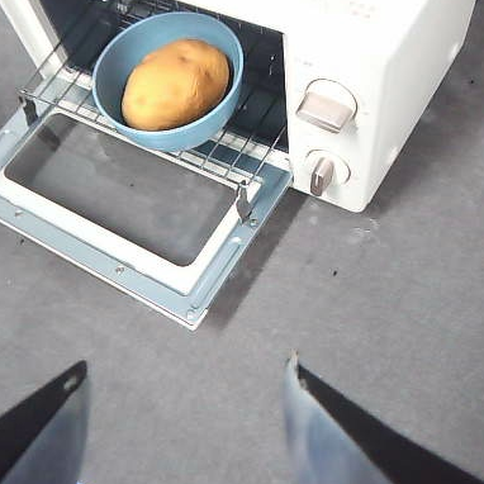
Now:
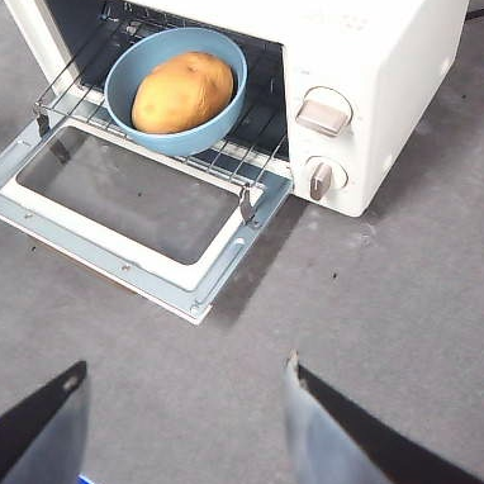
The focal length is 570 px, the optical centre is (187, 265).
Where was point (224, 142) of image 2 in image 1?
[222, 132]
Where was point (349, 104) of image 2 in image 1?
[353, 98]
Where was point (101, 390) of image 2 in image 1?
[94, 392]
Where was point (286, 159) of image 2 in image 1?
[286, 150]
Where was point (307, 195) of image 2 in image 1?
[307, 190]
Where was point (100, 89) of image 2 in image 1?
[90, 73]
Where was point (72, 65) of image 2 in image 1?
[60, 48]
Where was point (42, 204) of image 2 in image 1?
[31, 200]
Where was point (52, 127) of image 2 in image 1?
[40, 115]
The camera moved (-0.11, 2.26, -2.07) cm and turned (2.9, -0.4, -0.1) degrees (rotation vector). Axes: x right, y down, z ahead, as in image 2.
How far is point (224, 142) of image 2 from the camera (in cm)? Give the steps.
Same point in image 1: (222, 132)
Lens distortion: small
Corrected for the turn = (222, 132) rotated by (-2.9, 0.4, 0.1) degrees = (226, 162)
Shift in y = 162 - 142 = 20 px
Pixels from centre = 162 - 265 = -103 px
Depth = (focal length * move down - pixels from centre * move ahead) / shift = (570 * 2.26 - (-103) * (-2.07)) / 20 = (1288.2 - 213.21) / 20 = 1074.99 / 20 = 53.7 cm
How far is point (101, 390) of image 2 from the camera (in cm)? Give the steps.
Same point in image 1: (94, 392)
Lens distortion: small
Corrected for the turn = (94, 392) rotated by (-2.9, 0.4, 0.1) degrees = (97, 422)
Shift in y = 422 - 390 = 32 px
Pixels from centre = 422 - 265 = 157 px
Depth = (focal length * move down - pixels from centre * move ahead) / shift = (570 * 2.26 - 157 * (-2.07)) / 32 = (1288.2 - (-324.99)) / 32 = 1613.19 / 32 = 50.4 cm
